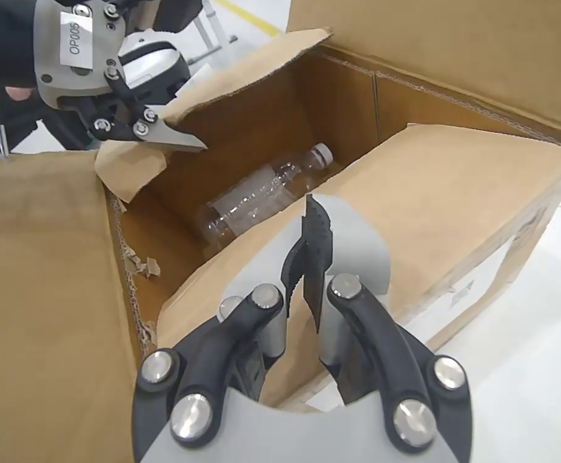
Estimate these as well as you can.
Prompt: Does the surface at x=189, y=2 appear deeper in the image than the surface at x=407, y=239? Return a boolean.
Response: True

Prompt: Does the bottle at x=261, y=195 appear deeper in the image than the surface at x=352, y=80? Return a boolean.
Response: True

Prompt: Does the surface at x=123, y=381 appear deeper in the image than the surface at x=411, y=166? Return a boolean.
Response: False

